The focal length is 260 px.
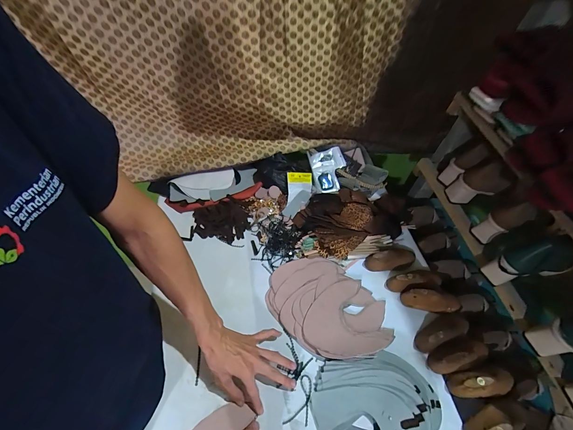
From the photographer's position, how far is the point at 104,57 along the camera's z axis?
23.14 inches

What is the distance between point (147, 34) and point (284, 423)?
0.832 m

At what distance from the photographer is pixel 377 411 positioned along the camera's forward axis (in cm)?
46.1

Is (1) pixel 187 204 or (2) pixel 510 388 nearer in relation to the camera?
(2) pixel 510 388

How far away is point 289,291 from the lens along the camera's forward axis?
616mm

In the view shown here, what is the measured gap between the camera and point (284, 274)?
2.100 feet

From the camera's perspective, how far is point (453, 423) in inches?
19.56

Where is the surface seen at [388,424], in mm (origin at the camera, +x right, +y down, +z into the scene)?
(174, 357, 449)

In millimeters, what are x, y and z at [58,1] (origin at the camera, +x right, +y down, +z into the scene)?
(-438, -410, 506)

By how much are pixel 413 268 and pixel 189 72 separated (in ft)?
2.460

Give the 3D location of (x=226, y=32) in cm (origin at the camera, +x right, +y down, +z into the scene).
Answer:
(-13.0, -39.8, 57.4)

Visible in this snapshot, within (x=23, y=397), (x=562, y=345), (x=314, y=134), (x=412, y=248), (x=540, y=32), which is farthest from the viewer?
(x=314, y=134)

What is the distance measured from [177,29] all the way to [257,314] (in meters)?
0.640

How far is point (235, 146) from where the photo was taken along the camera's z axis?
832mm

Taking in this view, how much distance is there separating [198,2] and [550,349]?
0.919m

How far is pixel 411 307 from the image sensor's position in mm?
629

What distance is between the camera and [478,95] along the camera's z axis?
20.11 inches

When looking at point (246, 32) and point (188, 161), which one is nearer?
point (246, 32)

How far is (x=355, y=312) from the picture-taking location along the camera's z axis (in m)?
0.612

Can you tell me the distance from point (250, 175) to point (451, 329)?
658mm

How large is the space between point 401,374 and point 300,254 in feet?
1.082

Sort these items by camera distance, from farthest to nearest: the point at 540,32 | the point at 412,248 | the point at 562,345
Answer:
the point at 412,248 → the point at 540,32 → the point at 562,345

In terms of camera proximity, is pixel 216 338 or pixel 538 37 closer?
pixel 216 338
